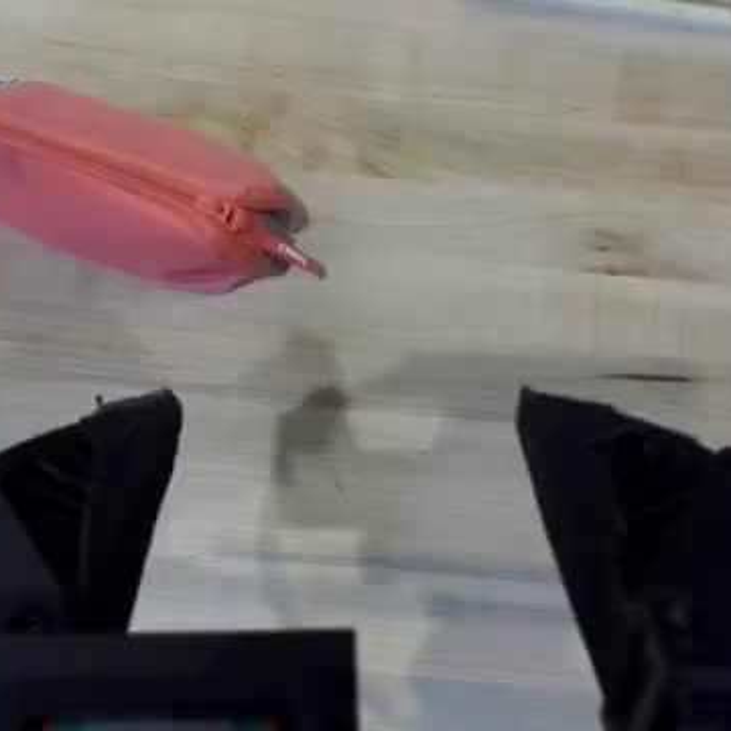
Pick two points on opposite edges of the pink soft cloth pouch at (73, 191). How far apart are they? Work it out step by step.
Actual size ≈ 7.9 cm
Edges: (56, 246), (102, 105)
Size in pixels = sqrt((102 - 56)^2 + (246 - 105)^2) = 148 px
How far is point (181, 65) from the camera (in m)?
0.441
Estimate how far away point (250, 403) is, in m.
0.428
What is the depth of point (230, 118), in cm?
43.9
